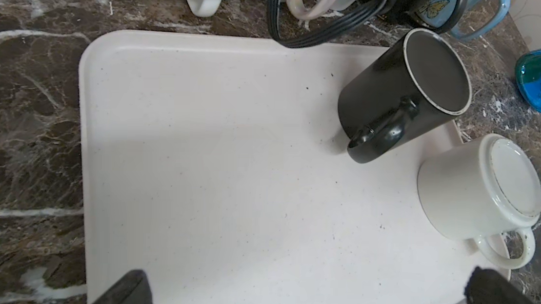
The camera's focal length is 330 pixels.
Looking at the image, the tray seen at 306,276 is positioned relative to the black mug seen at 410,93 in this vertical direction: down.
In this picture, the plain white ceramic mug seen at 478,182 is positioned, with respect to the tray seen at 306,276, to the right.
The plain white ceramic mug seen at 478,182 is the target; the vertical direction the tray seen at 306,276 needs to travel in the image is up.
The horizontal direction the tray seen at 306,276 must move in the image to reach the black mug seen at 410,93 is right.
